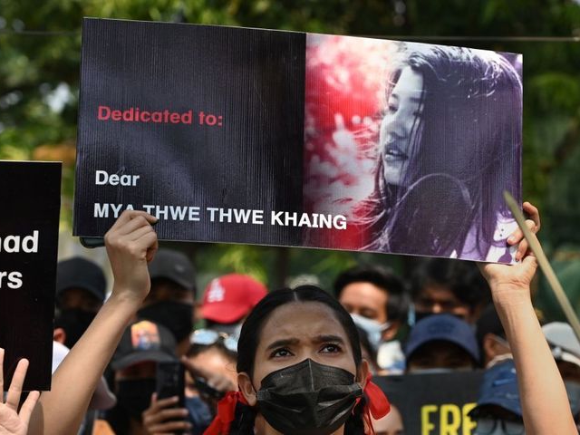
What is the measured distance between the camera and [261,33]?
593cm

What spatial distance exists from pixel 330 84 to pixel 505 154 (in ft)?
1.95

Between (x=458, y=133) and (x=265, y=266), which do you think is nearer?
(x=458, y=133)

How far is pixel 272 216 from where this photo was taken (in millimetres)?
5807

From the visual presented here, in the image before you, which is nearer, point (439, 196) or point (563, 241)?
point (439, 196)

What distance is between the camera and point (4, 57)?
2045 cm

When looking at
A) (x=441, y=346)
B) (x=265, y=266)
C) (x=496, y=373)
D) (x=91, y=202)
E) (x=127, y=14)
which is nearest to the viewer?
(x=91, y=202)

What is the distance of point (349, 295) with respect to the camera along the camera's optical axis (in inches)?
428

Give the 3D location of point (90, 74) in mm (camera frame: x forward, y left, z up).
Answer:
(5729, 585, 418)

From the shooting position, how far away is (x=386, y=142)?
5.96 m

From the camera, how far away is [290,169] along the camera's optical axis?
586 centimetres

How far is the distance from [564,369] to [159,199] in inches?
113

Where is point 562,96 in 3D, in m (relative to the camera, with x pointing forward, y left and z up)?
(16.00, -2.22, 0.99)

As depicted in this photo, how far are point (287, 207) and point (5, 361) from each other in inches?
40.6

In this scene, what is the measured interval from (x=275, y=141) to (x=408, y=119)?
1.40ft

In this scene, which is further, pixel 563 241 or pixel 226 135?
pixel 563 241

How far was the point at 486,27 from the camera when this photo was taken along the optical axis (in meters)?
17.3

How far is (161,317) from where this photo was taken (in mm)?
9797

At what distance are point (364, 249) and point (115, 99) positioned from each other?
2.84 ft

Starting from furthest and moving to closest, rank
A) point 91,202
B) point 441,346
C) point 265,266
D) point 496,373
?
1. point 265,266
2. point 441,346
3. point 496,373
4. point 91,202

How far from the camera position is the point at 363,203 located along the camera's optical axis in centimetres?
592

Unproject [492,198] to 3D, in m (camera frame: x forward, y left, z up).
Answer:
(5.99, -0.62, 0.06)

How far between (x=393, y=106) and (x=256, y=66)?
442mm
